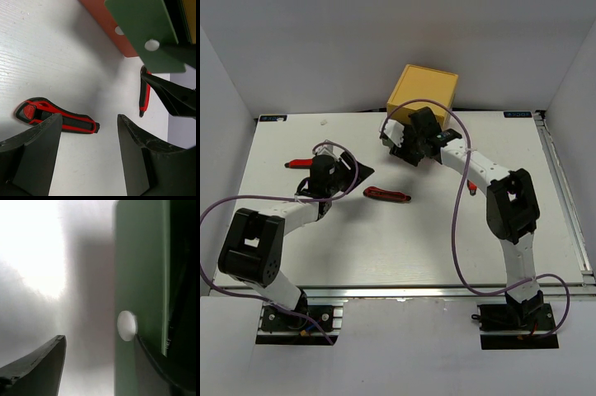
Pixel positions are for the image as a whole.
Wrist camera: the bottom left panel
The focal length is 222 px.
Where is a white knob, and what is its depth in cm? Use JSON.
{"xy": [126, 325], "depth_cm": 14.8}
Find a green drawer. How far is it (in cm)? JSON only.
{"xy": [141, 261], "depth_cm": 13.7}
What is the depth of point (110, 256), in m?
0.26
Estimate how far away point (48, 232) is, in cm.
22.8
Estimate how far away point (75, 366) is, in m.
0.27
